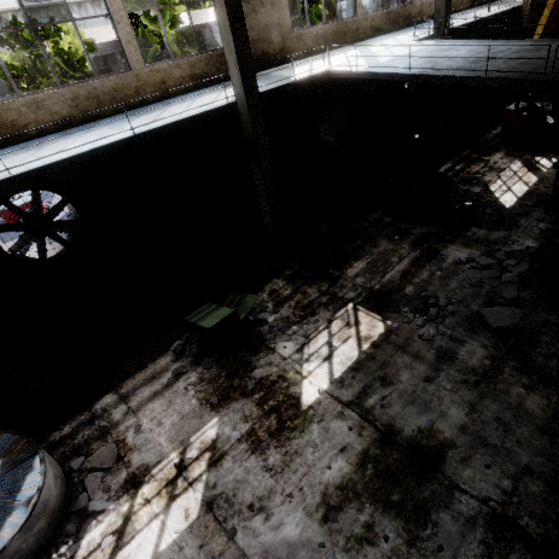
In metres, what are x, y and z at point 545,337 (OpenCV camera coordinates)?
(5.48, 1.19, 7.43)

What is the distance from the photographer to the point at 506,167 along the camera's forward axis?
44.3 feet

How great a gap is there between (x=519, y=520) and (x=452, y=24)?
1819 centimetres

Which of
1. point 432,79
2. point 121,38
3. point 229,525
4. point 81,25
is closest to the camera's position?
point 229,525

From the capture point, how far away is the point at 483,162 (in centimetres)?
1412

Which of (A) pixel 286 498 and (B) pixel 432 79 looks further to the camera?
(B) pixel 432 79

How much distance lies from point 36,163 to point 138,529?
7.16 metres

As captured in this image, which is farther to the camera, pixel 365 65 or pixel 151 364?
pixel 365 65

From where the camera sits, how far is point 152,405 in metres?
8.14

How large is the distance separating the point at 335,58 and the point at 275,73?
243cm

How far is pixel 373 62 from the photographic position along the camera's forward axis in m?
12.0

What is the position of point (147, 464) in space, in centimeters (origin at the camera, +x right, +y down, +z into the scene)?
(-225, 323, 714)

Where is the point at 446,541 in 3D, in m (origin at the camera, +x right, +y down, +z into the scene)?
(2.33, 3.63, 5.22)

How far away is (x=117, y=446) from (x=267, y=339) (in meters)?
3.46

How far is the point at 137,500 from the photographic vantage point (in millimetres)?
6672

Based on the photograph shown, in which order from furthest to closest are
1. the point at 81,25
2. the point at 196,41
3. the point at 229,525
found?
the point at 81,25, the point at 196,41, the point at 229,525

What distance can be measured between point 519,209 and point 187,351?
1043 cm

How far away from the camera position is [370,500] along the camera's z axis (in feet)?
19.2

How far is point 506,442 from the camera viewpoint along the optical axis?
604 centimetres

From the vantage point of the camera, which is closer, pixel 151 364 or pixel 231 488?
pixel 231 488

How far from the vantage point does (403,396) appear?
23.2 feet

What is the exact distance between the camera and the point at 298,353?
843 cm

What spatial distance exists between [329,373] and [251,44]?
11136 millimetres
